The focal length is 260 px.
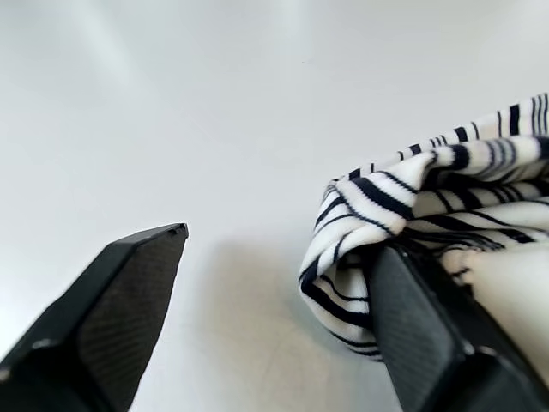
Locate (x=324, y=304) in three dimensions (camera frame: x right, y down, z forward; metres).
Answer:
(0.014, 0.025, 0.077)

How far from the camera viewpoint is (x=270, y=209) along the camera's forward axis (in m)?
0.114

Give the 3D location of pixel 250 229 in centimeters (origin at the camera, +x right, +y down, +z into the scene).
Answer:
(-1.1, 0.4, 11.0)

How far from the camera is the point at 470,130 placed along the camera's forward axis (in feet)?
0.323

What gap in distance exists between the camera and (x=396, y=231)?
0.069 metres

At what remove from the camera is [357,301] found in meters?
0.078

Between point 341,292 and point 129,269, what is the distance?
0.058m

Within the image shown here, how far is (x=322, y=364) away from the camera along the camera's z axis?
8.6 centimetres

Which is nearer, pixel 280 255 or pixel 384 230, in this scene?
pixel 384 230

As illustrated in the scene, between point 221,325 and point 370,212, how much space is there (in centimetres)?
6.4

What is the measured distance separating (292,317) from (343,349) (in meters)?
0.020

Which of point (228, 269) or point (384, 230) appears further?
point (228, 269)

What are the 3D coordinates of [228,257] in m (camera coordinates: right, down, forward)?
(-0.019, 0.015, 0.104)

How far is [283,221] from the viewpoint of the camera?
110mm

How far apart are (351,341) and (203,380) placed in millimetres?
49

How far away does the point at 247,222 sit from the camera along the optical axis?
11.2cm

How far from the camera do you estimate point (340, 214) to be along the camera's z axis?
0.260 ft

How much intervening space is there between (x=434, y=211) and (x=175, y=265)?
83 millimetres

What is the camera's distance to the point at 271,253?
10.2cm

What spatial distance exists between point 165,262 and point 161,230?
0.40 inches
